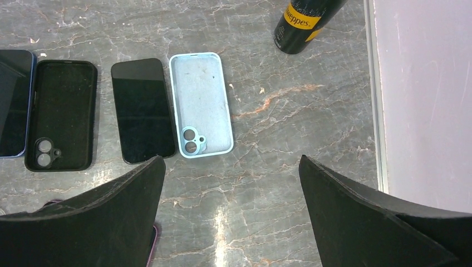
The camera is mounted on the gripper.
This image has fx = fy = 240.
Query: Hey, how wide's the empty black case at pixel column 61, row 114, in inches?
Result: It's about 3 inches across.
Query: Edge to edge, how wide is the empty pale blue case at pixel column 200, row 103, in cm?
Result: I'd estimate 8 centimeters.
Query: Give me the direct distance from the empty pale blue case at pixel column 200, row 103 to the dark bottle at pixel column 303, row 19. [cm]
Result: roughly 17 centimeters
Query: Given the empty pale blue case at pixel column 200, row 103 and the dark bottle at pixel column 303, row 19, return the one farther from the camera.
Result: The empty pale blue case, I'd say.
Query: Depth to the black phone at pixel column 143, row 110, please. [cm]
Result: The camera is 33 centimeters from the black phone at pixel column 143, row 110.
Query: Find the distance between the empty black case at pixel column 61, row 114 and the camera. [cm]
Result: Around 32 centimeters.
